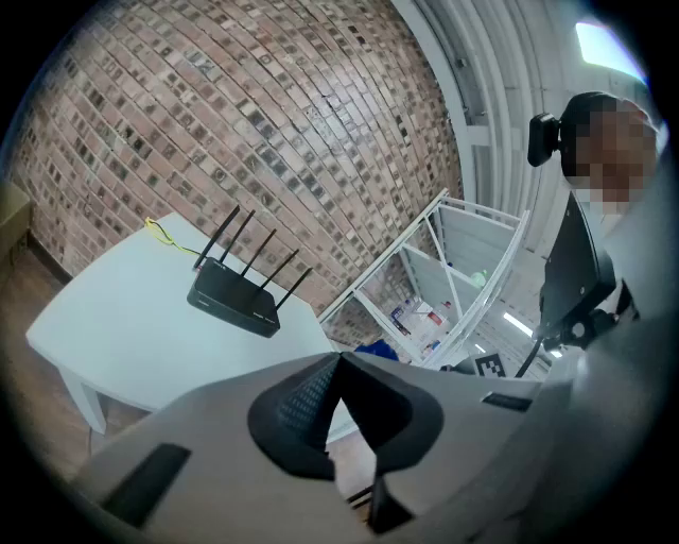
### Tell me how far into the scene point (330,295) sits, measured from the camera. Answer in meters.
I'd estimate 1.020 m.

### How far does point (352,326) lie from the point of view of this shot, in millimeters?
It's about 1323 mm away.

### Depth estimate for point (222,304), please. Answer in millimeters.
It's about 316 mm away.

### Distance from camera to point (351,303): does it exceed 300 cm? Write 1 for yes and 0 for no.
0

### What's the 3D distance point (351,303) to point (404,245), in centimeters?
Approximately 55.3 cm.

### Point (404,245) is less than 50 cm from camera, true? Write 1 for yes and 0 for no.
0

